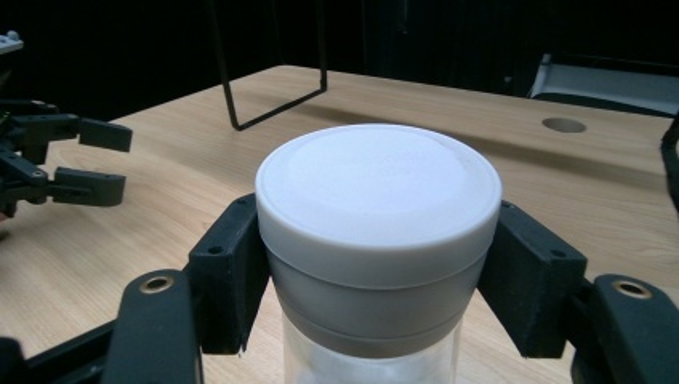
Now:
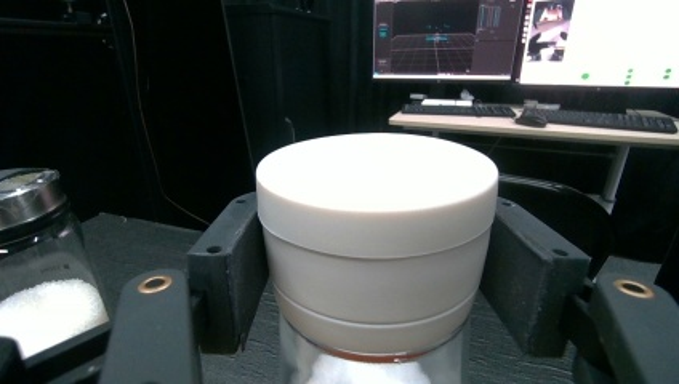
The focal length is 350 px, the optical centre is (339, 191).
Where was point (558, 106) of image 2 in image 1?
out of view
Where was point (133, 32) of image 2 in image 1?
out of view
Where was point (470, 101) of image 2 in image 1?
out of view
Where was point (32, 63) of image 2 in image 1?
out of view
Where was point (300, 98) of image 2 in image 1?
out of view
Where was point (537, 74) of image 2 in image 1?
out of view
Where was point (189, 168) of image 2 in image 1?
[303, 37]
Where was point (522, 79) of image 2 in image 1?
out of view
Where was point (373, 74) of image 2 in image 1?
out of view
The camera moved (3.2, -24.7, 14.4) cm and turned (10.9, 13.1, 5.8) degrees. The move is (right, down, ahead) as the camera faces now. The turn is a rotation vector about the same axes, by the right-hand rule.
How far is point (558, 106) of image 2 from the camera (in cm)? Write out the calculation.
Same point in image 1: out of view, so can't triangulate
Estimated depth ≈ 162.7 cm
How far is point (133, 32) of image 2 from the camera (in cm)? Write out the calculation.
Same point in image 1: out of view, so can't triangulate
Estimated depth ≈ 119.0 cm
